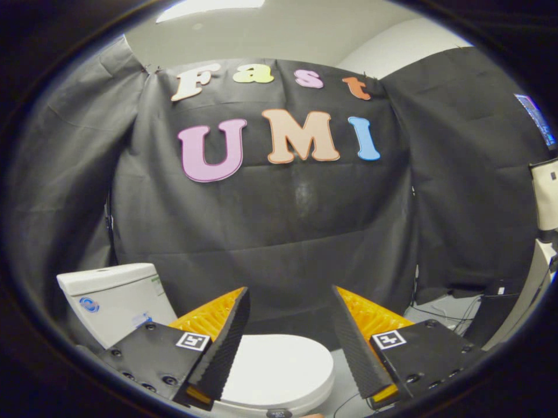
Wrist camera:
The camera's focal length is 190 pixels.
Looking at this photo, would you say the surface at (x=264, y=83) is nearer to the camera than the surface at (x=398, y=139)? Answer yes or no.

Yes.

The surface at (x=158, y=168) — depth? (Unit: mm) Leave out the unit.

683

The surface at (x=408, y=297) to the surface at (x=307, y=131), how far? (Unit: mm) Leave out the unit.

1172

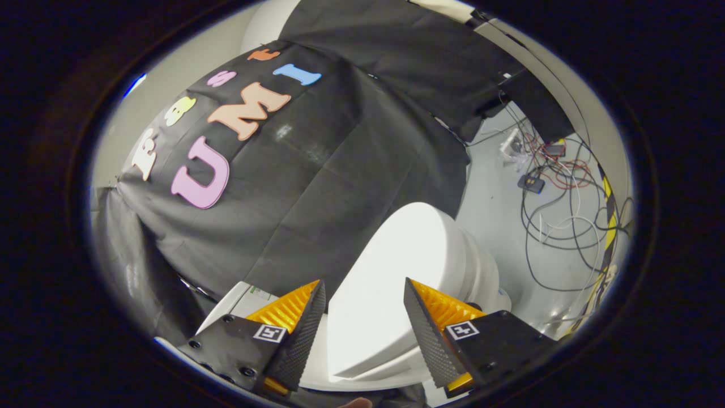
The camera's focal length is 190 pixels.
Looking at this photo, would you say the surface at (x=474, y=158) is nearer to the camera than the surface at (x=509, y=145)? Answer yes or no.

No.

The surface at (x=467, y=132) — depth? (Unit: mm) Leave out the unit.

1023

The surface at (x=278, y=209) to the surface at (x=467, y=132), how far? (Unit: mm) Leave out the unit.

1244

